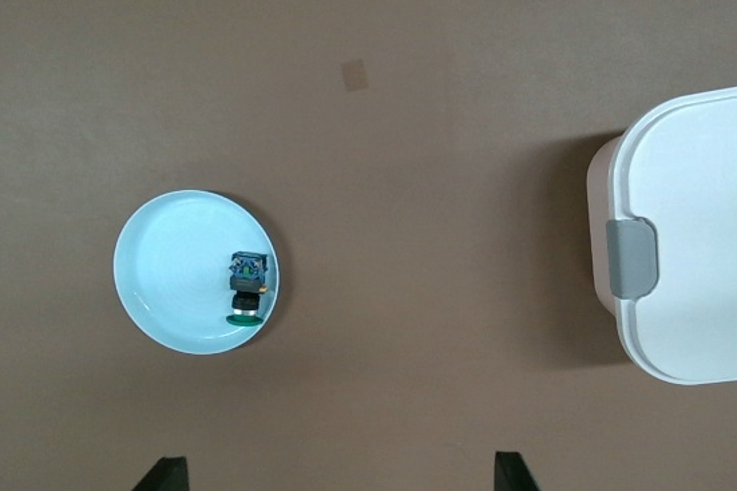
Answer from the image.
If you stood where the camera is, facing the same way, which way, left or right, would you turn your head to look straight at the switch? left
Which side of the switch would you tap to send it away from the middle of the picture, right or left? right
